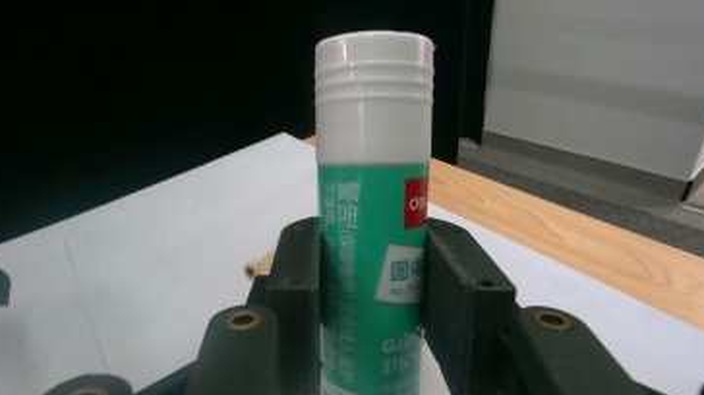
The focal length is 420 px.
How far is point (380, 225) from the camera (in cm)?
8.8
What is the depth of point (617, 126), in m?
1.39
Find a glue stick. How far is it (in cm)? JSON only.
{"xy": [372, 64], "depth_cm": 8.3}
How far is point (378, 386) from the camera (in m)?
0.10
